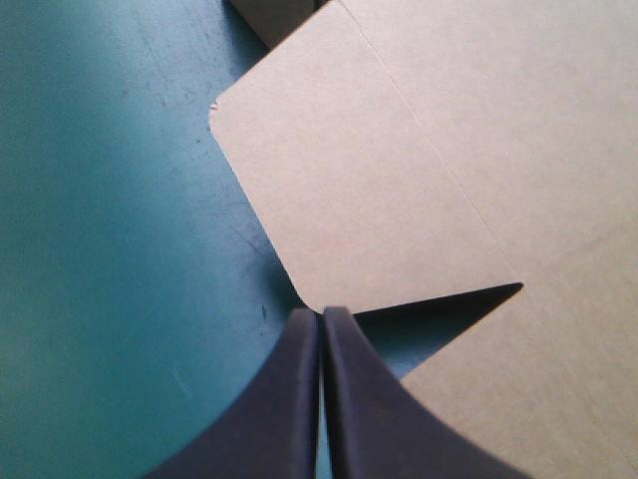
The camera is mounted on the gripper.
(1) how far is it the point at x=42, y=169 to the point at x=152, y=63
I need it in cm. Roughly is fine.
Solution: 12
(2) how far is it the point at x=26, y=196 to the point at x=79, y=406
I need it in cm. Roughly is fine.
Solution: 15
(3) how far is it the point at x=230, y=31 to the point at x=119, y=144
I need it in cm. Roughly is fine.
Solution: 14
